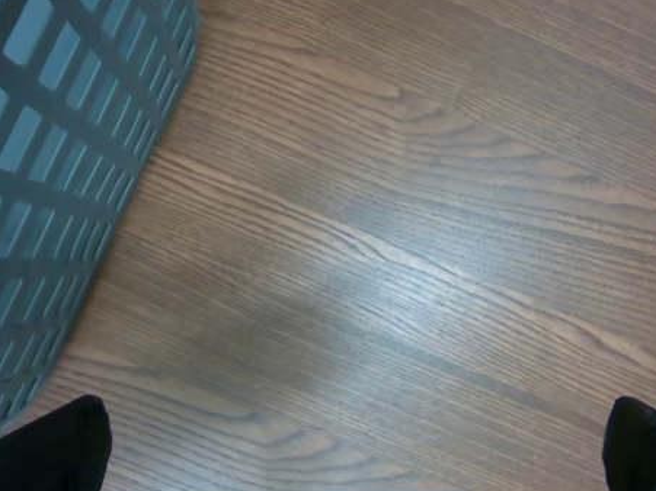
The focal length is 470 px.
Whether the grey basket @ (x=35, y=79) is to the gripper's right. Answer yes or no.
no

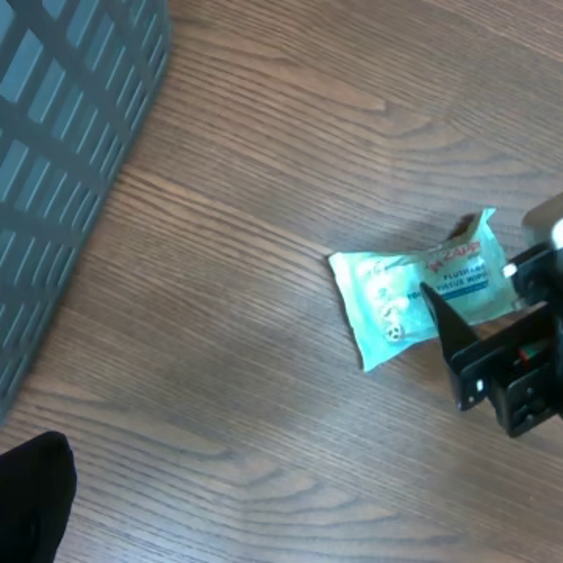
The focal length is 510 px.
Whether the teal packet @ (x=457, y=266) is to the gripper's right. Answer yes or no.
yes

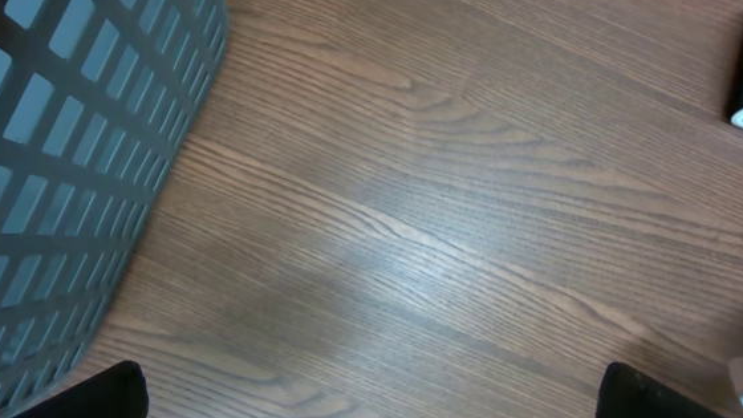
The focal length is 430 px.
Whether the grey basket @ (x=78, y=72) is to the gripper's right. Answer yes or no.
no

